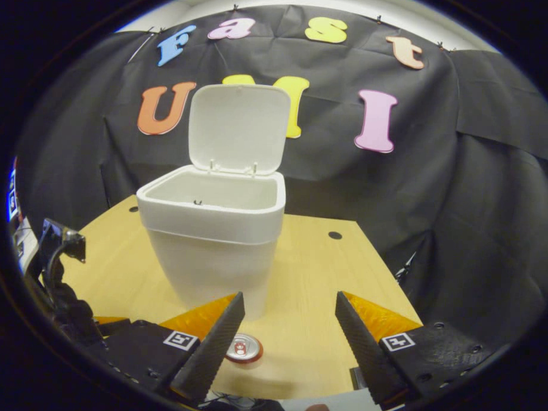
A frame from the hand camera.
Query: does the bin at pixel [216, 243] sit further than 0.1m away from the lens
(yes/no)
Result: Yes.
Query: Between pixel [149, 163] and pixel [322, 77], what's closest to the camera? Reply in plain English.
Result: Pixel [322, 77] sits closer.
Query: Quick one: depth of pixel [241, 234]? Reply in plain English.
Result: Close to 0.207m.
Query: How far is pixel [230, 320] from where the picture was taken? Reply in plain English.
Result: Around 0.104m.
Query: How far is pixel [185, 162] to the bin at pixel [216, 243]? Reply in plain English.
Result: approx 0.677m
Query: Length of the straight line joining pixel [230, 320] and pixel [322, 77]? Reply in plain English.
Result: Looks like 0.852m.
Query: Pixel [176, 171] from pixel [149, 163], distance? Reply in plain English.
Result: Looks like 0.632m.
